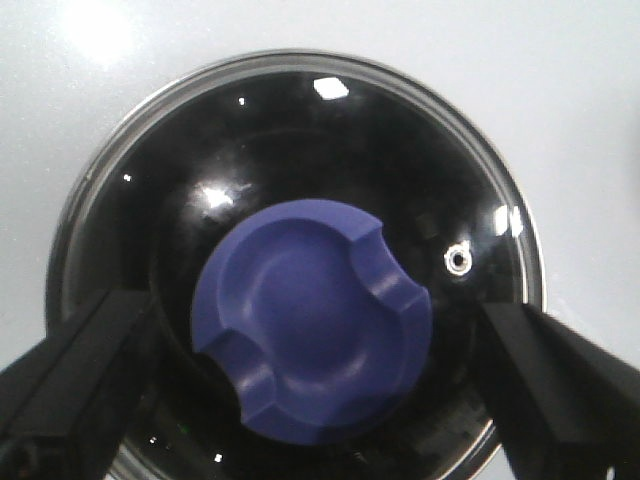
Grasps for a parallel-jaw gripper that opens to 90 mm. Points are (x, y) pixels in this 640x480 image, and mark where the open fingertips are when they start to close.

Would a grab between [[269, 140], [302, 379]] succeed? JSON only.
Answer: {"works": false, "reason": "finger_hits_object"}

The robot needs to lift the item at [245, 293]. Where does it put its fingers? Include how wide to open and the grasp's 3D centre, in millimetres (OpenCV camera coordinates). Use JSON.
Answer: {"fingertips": [[179, 287], [454, 321]], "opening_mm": 85, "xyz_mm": [-1, 27, 152]}

